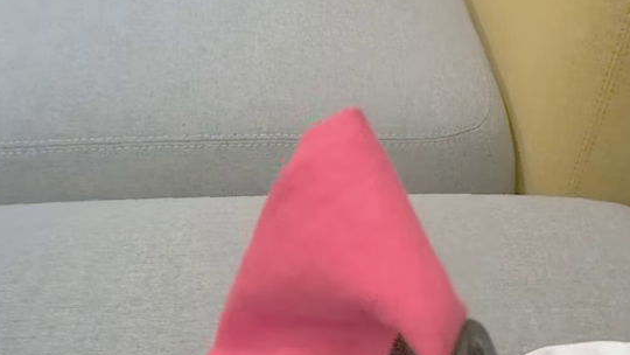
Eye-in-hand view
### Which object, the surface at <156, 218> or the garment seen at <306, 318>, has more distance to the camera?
The surface at <156, 218>.

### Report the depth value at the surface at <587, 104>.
18.2 in.

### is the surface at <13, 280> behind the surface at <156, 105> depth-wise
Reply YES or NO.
NO.

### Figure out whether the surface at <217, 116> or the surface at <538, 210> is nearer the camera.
The surface at <538, 210>.

